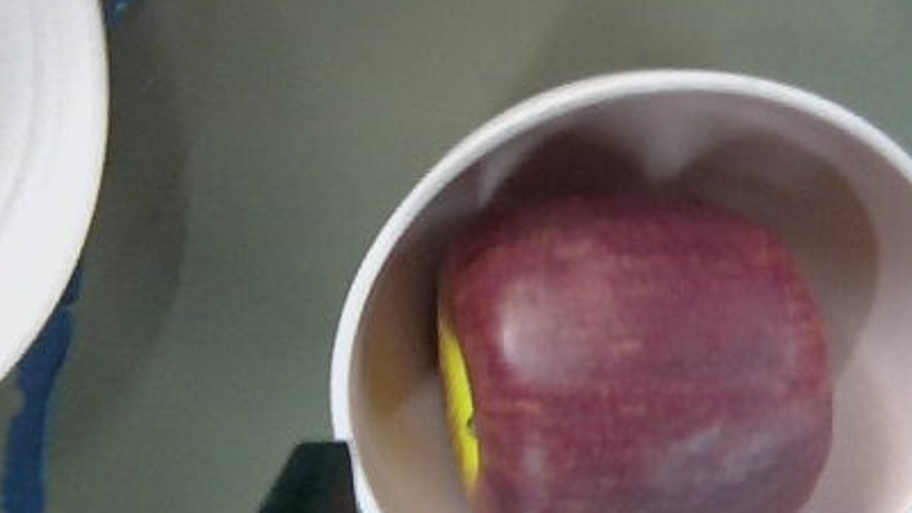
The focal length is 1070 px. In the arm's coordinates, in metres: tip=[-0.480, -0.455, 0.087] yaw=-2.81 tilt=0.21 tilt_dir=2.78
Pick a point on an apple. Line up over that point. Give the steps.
Apple: pixel (634, 356)
Spot straight below the gripper: (647, 414)
Gap right in the picture ≈ -0.002 m
Gap up in the picture ≈ 0.008 m
Picture right, in the arm's axes = (cos(yaw), sin(yaw)) = (cos(-2.81), sin(-2.81)) = (-0.946, -0.326)
Picture up, in the arm's axes = (-sin(yaw), cos(yaw)) = (0.326, -0.946)
Move = gap right × picture right + gap up × picture up = -0.002 × (-0.946, -0.326) + 0.008 × (0.326, -0.946) = (0.005, -0.007) m
New position = tip + move = (-0.480, -0.455) + (0.005, -0.007) = (-0.475, -0.462) m
Distance to move = √(0.005² + (-0.007)²) = 0.009 m
Lined up to begin with (within 0.02 m)? 0.009 < 0.02, so yes
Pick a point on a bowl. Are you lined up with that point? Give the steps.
Bowl: pixel (771, 151)
Spot straight below the gripper: (647, 414)
Gap right in the picture ≈ 0.034 m
Gap up in the picture ≈ 0.031 m
Picture right, in the arm's axes = (cos(yaw), sin(yaw)) = (cos(-2.81), sin(-2.81)) = (-0.946, -0.326)
Picture up, in the arm's axes = (-sin(yaw), cos(yaw)) = (0.326, -0.946)
Move = gap right × picture right + gap up × picture up = 0.034 × (-0.946, -0.326) + 0.031 × (0.326, -0.946) = (-0.022, -0.040) m
New position = tip + move = (-0.480, -0.455) + (-0.022, -0.040) = (-0.502, -0.495) m
Distance to move = √((-0.022)² + (-0.040)²) = 0.046 m
Lined up (within 0.02 m)? 0.046 ≥ 0.02, so no
